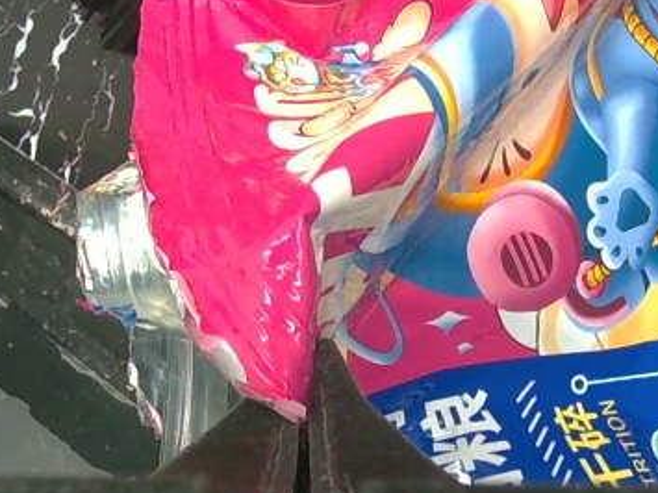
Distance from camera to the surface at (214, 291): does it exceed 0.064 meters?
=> yes
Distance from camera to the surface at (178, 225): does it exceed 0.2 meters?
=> no
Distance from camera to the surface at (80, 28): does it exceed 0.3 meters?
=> yes
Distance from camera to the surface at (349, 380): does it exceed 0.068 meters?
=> yes
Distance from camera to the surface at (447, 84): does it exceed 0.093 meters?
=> yes
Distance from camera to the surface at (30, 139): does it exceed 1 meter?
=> no
